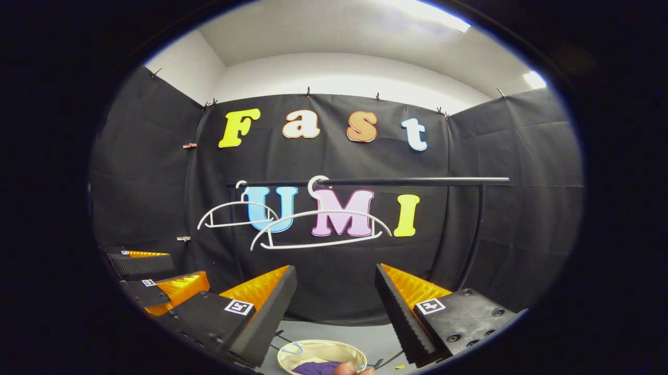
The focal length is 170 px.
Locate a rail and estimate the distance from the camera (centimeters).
<417, 181>, 29 cm
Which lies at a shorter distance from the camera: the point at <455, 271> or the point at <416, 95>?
point at <455, 271>
